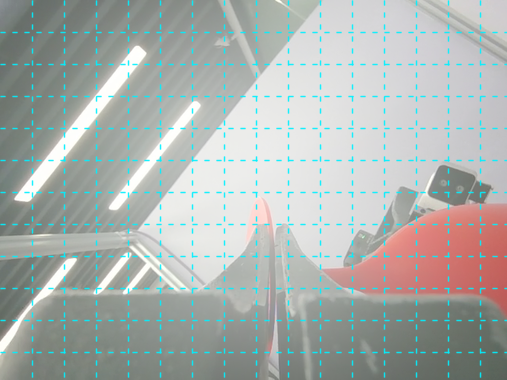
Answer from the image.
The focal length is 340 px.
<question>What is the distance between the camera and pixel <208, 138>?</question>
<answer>3.46 metres</answer>
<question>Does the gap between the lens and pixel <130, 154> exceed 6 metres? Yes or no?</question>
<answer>no</answer>
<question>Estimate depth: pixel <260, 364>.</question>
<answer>0.06 metres</answer>
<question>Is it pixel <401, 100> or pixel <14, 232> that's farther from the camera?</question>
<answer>pixel <14, 232></answer>
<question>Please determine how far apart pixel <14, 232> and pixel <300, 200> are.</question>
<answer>2.18 metres</answer>
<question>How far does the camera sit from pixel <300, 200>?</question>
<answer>0.92 metres</answer>
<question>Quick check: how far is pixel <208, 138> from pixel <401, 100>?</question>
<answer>2.73 metres</answer>
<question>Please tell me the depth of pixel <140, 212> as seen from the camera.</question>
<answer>3.38 metres</answer>
